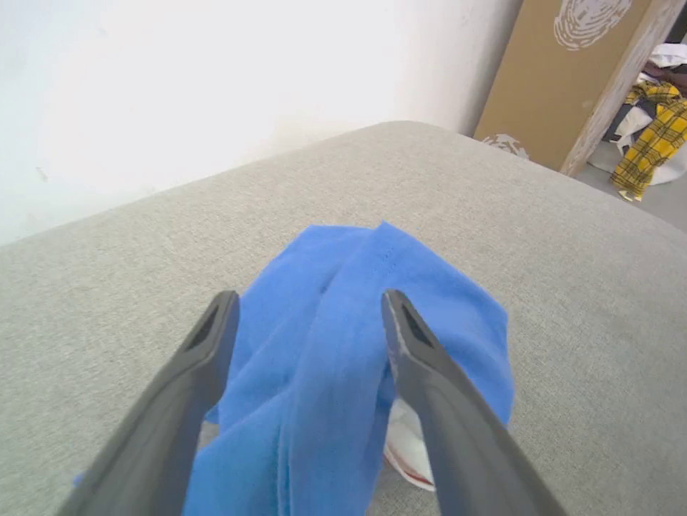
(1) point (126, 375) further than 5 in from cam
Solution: Yes.
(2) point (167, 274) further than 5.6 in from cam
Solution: Yes.
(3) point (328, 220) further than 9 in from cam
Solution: Yes.
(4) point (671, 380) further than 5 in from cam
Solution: Yes.
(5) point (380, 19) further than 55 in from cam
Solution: No.
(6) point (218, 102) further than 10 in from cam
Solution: Yes.
